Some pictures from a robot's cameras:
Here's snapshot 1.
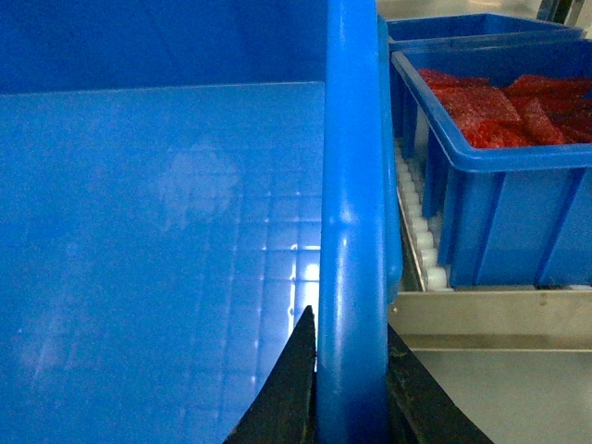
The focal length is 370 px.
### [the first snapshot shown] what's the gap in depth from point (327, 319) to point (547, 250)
308 mm.

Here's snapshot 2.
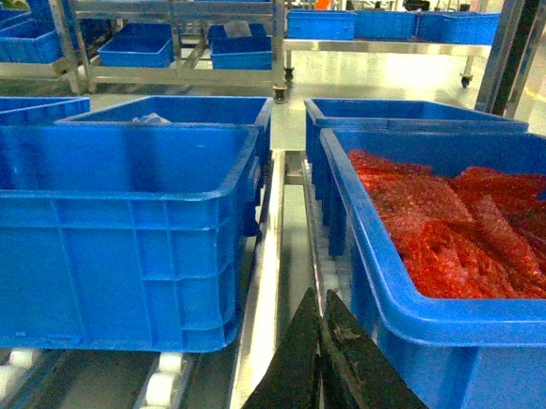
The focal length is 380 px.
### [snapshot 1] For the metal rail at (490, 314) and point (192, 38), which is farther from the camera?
The metal rail at (490, 314).

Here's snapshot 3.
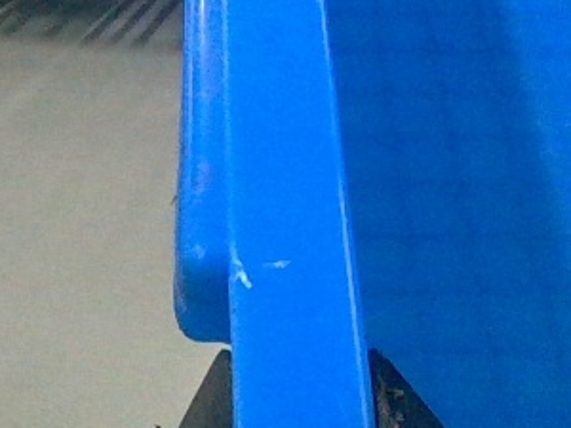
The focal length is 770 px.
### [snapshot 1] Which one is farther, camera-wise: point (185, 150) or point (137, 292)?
Point (185, 150).

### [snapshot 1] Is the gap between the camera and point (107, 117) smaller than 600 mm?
Yes.

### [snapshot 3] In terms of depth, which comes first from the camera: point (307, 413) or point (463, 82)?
Point (307, 413).

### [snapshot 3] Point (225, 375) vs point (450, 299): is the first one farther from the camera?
No.

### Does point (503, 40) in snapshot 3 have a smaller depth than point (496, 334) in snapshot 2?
No.

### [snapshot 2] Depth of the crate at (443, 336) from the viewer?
169 mm.

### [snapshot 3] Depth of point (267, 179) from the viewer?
95 mm.

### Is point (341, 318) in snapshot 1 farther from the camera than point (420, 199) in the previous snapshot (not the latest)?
No.

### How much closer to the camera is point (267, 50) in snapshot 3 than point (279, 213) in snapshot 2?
543 mm.

